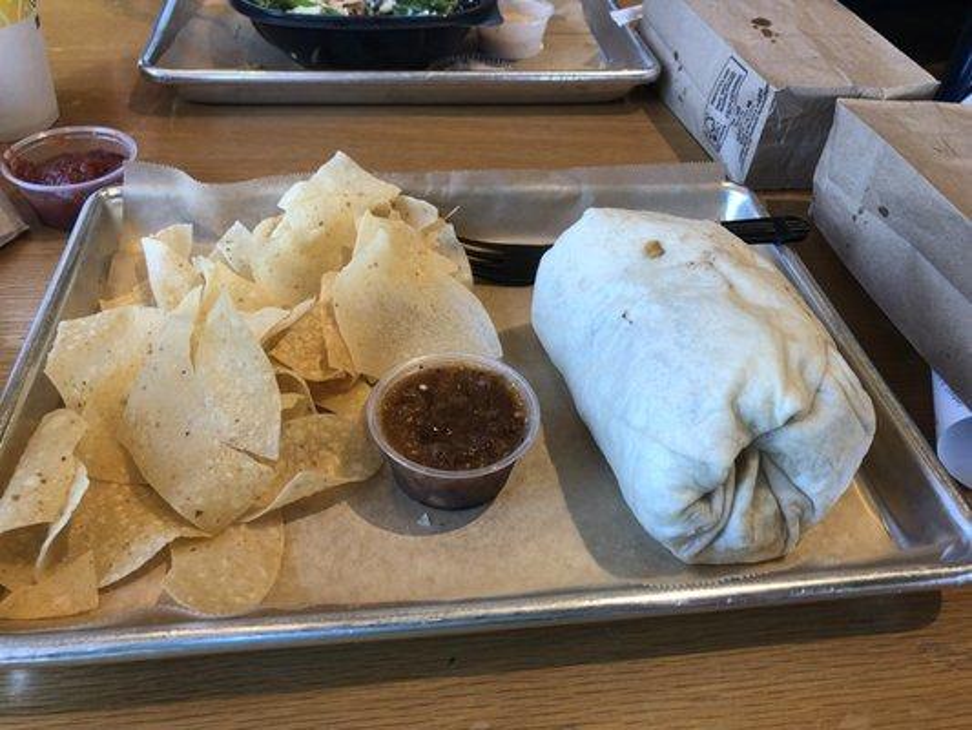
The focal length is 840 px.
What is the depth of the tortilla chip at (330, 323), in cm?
35.8
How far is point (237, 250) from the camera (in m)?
0.39
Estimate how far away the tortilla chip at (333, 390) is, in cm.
36.0
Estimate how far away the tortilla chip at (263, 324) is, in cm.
34.5
